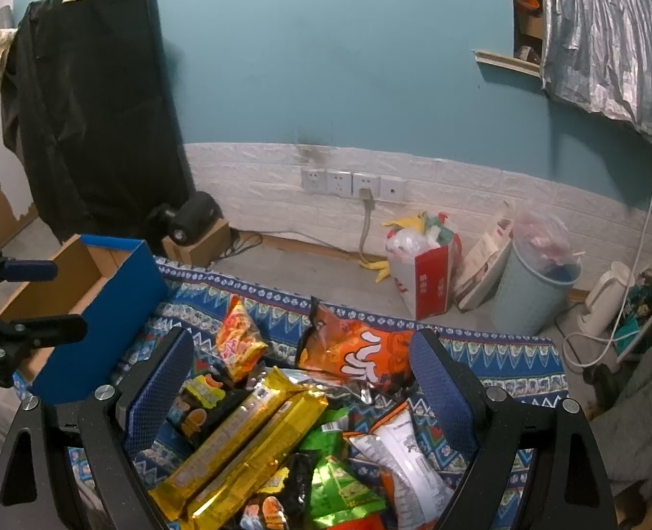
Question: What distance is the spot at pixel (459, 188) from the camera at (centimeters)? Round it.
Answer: 79 cm.

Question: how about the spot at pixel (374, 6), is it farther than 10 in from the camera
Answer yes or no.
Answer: Yes.

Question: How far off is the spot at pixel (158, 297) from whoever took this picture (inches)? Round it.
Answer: 18 in.

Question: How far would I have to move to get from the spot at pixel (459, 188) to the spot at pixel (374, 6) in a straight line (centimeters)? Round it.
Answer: 56 cm.

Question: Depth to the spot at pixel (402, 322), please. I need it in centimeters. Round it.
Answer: 40 cm.

